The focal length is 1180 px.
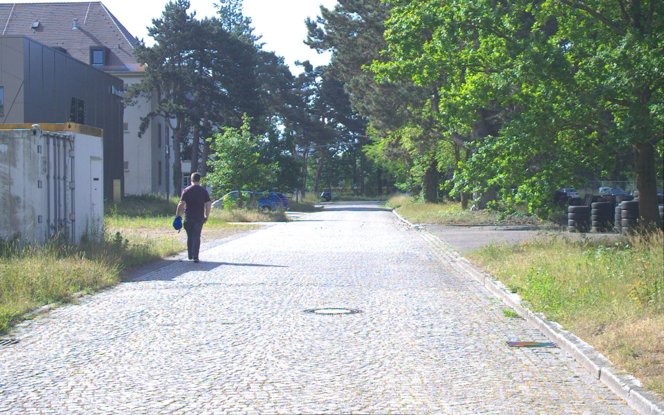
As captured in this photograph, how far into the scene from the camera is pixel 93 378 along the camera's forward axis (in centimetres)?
982

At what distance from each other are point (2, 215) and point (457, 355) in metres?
12.9

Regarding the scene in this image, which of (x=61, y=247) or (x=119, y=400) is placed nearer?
(x=119, y=400)

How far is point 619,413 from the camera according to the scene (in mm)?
8352

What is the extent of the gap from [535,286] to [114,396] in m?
8.30

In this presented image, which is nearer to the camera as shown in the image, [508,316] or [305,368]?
[305,368]

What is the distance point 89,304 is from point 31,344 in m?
3.57

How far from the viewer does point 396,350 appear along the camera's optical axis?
11.4m

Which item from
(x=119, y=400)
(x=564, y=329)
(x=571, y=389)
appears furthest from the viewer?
(x=564, y=329)

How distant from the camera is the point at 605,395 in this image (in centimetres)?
909

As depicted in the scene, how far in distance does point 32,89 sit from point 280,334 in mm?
56993

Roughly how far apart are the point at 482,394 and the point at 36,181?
565 inches

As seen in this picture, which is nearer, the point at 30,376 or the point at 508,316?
the point at 30,376

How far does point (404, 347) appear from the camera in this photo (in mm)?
11849

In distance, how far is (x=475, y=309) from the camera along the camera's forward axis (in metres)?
15.4

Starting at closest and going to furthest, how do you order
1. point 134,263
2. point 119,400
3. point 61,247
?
1. point 119,400
2. point 61,247
3. point 134,263

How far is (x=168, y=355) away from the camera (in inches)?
436

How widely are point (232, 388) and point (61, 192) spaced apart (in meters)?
14.1

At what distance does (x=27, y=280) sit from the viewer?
16386 millimetres

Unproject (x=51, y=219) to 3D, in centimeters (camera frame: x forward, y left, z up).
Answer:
(2178, 512, -30)

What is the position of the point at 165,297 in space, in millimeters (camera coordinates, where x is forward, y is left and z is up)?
(16665, 2311, -1310)

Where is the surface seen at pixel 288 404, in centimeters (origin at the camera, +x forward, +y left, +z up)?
(848, 29, -143)

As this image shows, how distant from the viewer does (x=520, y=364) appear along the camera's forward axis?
10.5m
